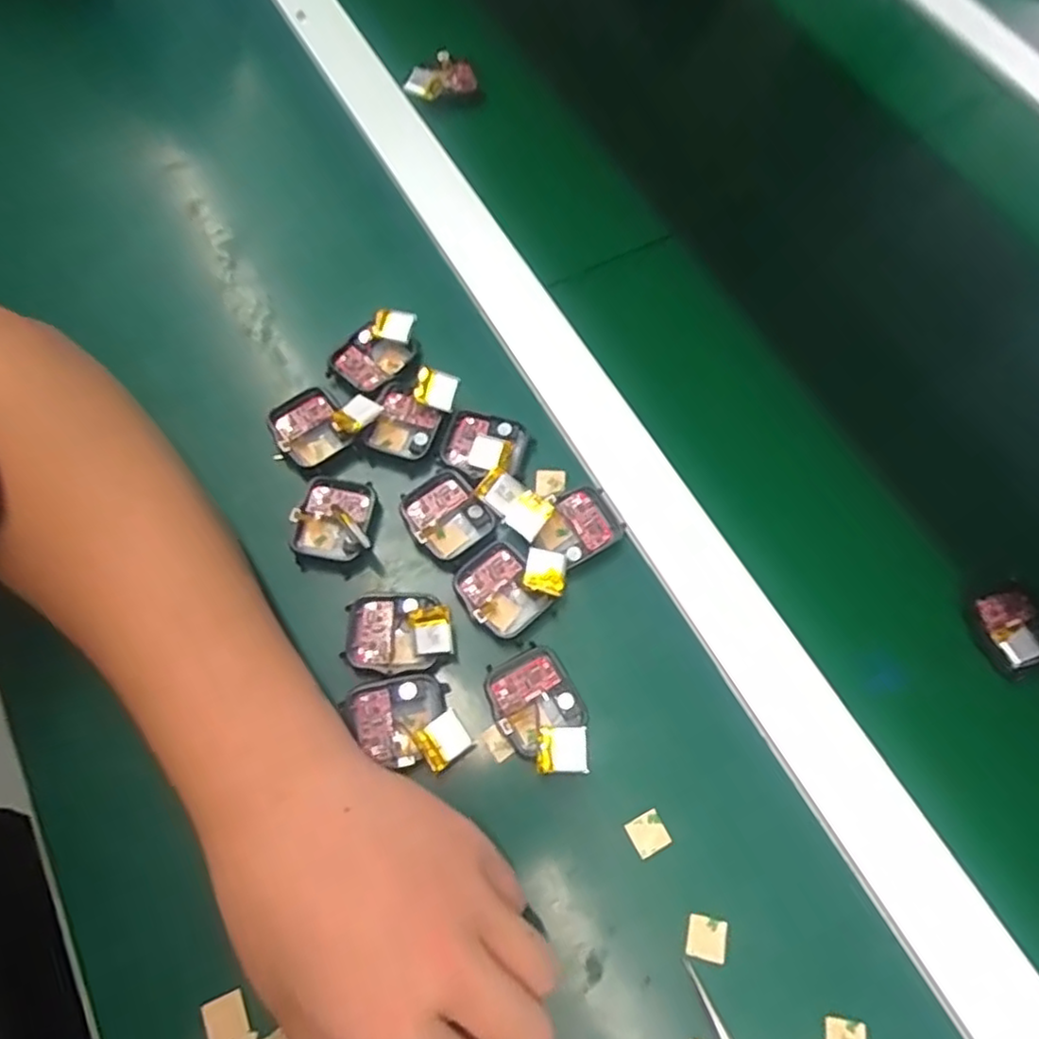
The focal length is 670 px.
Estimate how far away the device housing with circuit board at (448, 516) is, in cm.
33.9
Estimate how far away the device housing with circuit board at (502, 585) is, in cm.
32.4
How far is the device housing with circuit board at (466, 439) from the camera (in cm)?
34.9
